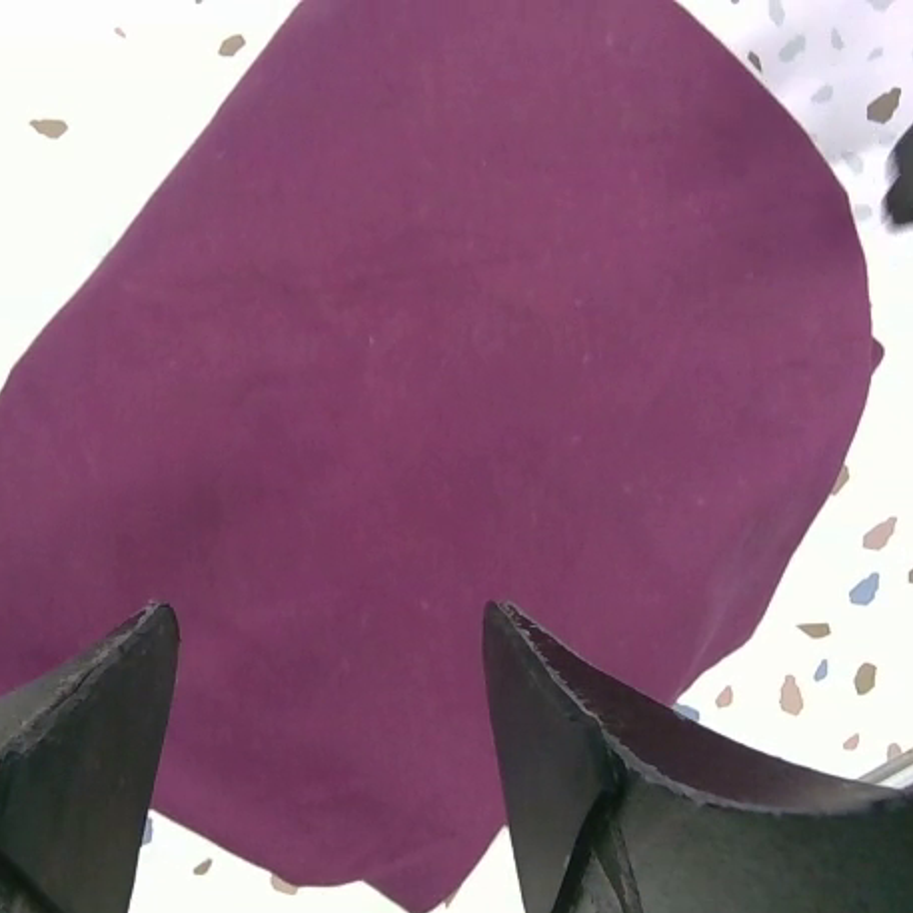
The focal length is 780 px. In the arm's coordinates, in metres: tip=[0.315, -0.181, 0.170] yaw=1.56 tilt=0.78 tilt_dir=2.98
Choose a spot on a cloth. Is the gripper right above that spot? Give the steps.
Cloth: at (484, 314)
Where the gripper would land: (296, 539)
Offset right in the picture ≈ 0.060 m
Offset up in the picture ≈ 0.072 m
Picture right, in the arm's axes = (cos(yaw), sin(yaw)) = (cos(1.56), sin(1.56)) = (0.011, 1.000)
Picture up, in the arm's axes = (-sin(yaw), cos(yaw)) = (-1.000, 0.011)
Move = offset right × picture right + offset up × picture up = 0.060 × (0.011, 1.000) + 0.072 × (-1.000, 0.011) = (-0.071, 0.061) m
New position = tip + move = (0.315, -0.181) + (-0.071, 0.061) = (0.244, -0.120) m
Length of the move = √((-0.071)² + 0.061²) = 0.094 m
Lined up (within 0.02 m)? 0.094 ≥ 0.02, so no
